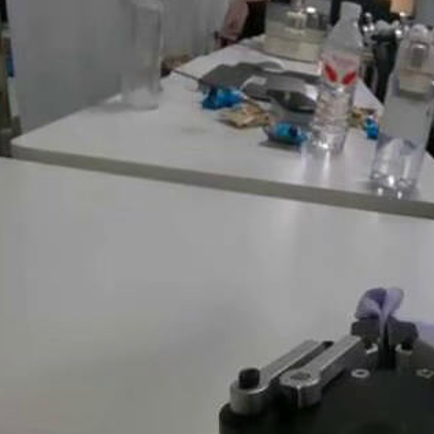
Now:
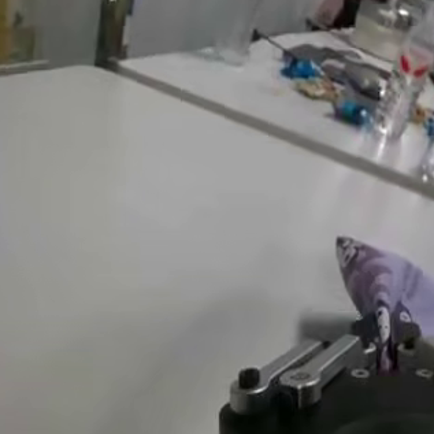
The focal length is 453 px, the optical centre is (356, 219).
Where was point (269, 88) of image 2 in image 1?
[191, 128]
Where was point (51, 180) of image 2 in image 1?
out of view
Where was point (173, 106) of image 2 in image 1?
[88, 180]
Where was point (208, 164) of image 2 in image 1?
[145, 246]
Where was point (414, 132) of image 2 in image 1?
[354, 137]
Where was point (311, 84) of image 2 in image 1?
[236, 112]
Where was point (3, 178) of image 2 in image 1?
out of view
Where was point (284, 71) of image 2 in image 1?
[204, 103]
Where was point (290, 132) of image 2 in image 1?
[228, 175]
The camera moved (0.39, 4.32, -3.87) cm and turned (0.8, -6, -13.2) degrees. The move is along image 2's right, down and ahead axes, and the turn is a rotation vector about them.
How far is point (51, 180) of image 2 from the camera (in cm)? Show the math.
In image 1: out of view, so can't triangulate
Depth by eye ≈ 31.2 cm
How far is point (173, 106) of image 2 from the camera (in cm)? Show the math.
In image 1: (88, 180)
Lens distortion: small
Without the rotation = (88, 180) rotated by (-0.8, 6, 13.2) degrees = (163, 137)
Parallax in y = 137 − 106 = 31 px
Pixels from centre = 137 − 219 = -82 px
Depth = (focal length × move down − pixels from centre × move ahead) ÷ parallax = (453 × 4.32 − (-82) × (-3.87)) ÷ 31 = (1956.96 − 317.34) ÷ 31 = 1639.62 ÷ 31 = 52.9 cm
